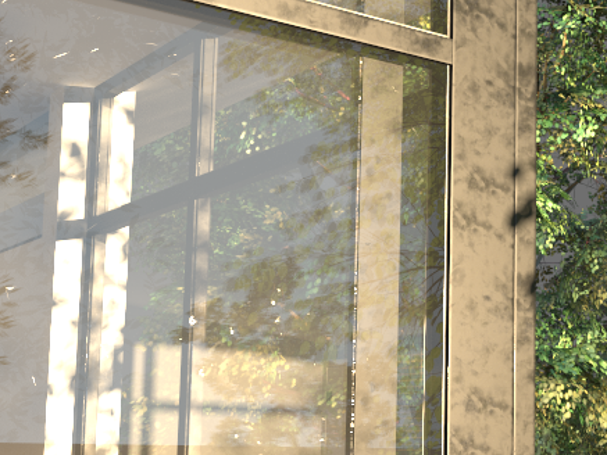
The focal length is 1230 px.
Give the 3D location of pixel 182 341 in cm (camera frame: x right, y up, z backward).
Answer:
(-18, -18, -191)

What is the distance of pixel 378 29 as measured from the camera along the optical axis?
2.17 meters

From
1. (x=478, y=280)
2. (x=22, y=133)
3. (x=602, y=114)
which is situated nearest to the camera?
(x=22, y=133)

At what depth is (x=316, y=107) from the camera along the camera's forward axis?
2086 millimetres

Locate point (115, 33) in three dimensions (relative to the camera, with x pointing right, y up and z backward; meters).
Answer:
(-0.28, 0.29, -1.92)

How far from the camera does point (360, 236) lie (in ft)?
6.88

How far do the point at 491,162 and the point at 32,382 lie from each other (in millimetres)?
928

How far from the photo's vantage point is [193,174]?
77.0 inches

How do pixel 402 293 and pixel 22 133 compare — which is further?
pixel 402 293

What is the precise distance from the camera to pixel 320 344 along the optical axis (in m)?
2.03

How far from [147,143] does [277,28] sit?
315mm

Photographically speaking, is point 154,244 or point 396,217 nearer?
point 154,244

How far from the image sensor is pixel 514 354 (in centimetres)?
222

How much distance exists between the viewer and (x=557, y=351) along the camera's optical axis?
9219 mm

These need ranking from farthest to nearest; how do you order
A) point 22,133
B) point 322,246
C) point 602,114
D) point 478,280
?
point 602,114 > point 478,280 > point 322,246 > point 22,133

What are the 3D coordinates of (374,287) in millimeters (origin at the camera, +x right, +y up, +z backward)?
(121, -103, -2096)

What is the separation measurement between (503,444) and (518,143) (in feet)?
1.86

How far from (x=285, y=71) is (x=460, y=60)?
0.37m

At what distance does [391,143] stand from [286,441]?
554mm

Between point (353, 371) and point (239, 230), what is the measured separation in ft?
1.00

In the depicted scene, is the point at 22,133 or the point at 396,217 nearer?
the point at 22,133

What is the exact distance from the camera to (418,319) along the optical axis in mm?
2132

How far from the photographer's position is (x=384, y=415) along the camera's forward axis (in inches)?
81.5
